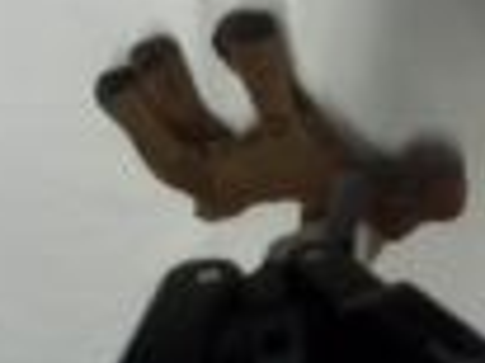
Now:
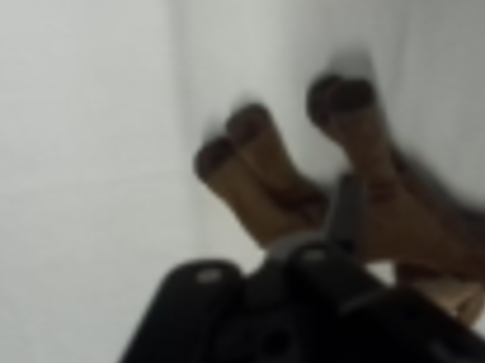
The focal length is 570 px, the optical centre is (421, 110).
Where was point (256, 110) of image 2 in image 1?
[164, 42]
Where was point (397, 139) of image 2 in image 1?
[304, 78]
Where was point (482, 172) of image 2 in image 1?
[392, 118]
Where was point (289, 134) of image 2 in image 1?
[196, 67]
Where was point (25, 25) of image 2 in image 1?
out of view
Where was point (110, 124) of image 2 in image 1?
[16, 48]
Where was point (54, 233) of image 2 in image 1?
out of view
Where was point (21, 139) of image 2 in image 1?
out of view
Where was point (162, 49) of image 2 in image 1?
out of view
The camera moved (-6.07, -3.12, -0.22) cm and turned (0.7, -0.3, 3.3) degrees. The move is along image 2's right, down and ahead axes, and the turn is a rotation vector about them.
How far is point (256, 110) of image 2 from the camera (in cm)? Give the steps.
In image 1: (164, 42)
Lens distortion: small
With the camera's turn undone = (164, 42) rotated by (-0.7, 0.3, -3.3) degrees = (165, 64)
Shift in x = 165 - 256 = -91 px
Pixels from centre = 165 - 421 = -256 px
Depth = (focal length * move right - pixels from centre * move ahead) / shift = (570 * (-6.07) - (-256) * (-0.22)) / (-91) = (-3459.9 - 56.32) / (-91) = -3516.22 / (-91) = 38.6 cm
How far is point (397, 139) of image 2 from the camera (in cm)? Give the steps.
In image 1: (304, 78)
Lens distortion: small
With the camera's turn undone = (304, 78) rotated by (-0.7, 0.3, -3.3) degrees = (306, 92)
Shift in x = 306 - 397 = -91 px
Pixels from centre = 306 - 421 = -115 px
Depth = (focal length * move right - pixels from centre * move ahead) / shift = (570 * (-6.07) - (-115) * (-0.22)) / (-91) = (-3459.9 - 25.3) / (-91) = -3485.2 / (-91) = 38.3 cm
